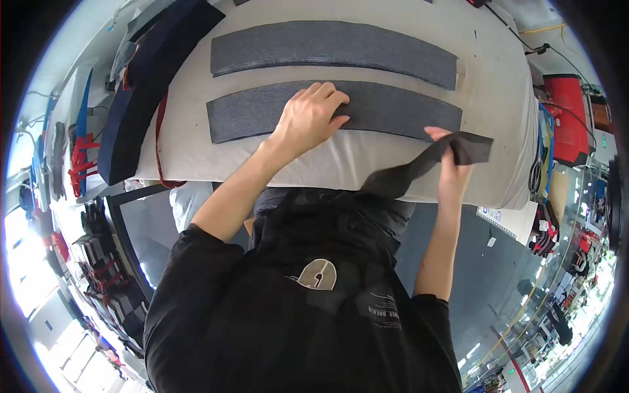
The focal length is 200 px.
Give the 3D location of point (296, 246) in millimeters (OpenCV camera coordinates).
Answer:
(-32, 72, 349)

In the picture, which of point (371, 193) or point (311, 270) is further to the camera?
point (371, 193)

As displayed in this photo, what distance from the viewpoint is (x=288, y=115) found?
10.90 inches

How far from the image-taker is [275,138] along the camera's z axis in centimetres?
27.8

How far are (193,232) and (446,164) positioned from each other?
0.396 m

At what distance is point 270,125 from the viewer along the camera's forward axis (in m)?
0.325

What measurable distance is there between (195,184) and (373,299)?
1.056 m

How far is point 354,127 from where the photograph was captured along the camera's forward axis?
322 millimetres

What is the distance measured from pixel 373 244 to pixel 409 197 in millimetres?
124

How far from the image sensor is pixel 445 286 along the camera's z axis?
29.2cm

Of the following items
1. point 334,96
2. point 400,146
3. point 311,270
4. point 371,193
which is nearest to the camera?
point 334,96

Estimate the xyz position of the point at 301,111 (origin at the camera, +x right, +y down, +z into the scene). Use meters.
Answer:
(-0.019, -0.133, 0.265)

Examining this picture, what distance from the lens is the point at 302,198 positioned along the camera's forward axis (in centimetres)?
43.6

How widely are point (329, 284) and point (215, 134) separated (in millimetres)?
341

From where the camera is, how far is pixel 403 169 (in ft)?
1.183

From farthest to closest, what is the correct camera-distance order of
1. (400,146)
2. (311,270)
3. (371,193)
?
(371,193) → (400,146) → (311,270)

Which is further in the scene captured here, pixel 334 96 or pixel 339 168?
pixel 339 168

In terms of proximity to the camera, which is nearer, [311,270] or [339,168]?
[311,270]

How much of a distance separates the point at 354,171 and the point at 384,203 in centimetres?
10.7

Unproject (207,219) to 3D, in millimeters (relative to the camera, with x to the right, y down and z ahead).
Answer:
(-167, 22, 284)

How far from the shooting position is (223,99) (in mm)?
314

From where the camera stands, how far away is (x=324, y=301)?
238 mm

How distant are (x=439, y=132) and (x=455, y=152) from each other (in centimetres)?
3.9
